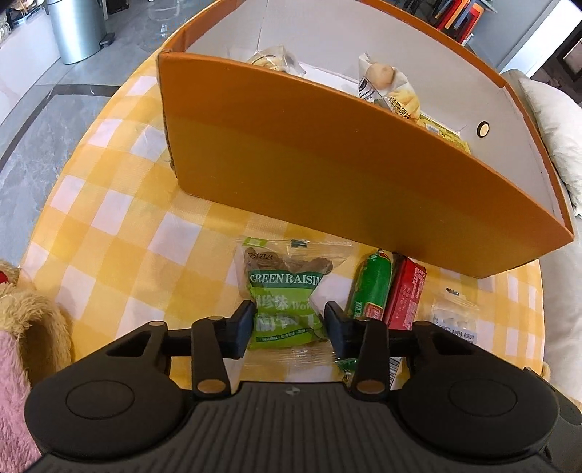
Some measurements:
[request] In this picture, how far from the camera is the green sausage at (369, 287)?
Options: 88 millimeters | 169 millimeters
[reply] 169 millimeters
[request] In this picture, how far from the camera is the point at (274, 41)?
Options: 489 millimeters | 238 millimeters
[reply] 238 millimeters
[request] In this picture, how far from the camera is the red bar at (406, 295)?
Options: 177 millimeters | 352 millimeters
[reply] 177 millimeters
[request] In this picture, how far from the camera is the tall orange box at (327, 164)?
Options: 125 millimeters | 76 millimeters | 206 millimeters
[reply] 125 millimeters
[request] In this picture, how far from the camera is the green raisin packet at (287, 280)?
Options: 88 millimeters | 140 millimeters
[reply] 140 millimeters
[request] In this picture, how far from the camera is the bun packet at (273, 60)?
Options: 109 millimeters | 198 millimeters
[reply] 198 millimeters
